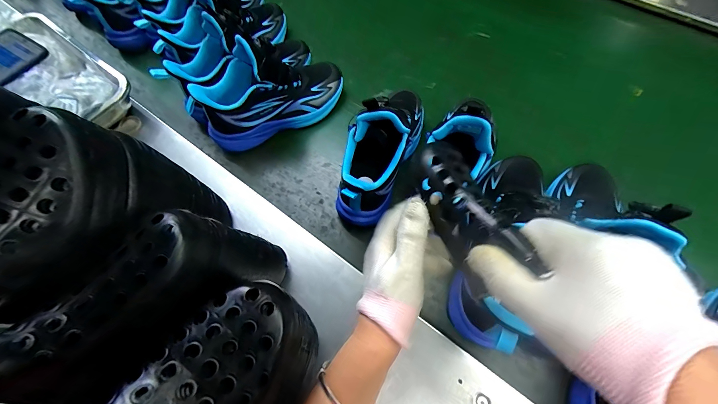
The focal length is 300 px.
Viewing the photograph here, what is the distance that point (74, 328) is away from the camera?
0.613 ft

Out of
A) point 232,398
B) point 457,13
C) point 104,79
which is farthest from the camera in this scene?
point 457,13

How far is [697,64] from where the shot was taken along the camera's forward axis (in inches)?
21.70

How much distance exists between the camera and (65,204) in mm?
231

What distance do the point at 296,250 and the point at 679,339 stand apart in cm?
36.3

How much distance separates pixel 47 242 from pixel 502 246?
0.327 metres

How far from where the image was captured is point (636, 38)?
0.578m

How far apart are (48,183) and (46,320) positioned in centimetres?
10.0

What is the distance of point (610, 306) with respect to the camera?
14.6 centimetres

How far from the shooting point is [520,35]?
0.625 meters

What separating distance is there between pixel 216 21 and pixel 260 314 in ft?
1.456

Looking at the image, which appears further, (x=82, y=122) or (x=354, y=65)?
(x=354, y=65)

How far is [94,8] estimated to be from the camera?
590 mm

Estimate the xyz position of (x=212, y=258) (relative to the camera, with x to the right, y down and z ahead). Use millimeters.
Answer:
(-118, 46, 244)

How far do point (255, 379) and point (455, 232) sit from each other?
17.9 cm

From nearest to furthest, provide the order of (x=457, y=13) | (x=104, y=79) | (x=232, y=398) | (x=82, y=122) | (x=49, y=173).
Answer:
(x=232, y=398), (x=49, y=173), (x=82, y=122), (x=104, y=79), (x=457, y=13)

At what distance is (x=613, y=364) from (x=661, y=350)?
0.019 meters

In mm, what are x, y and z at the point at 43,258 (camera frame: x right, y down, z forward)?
(-232, 41, 223)

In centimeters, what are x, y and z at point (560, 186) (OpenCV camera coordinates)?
(27.8, -2.1, 41.8)

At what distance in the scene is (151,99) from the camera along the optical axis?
587mm

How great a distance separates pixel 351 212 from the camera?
41.0cm

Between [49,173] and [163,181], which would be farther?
[163,181]

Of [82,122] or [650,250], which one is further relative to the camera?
[82,122]
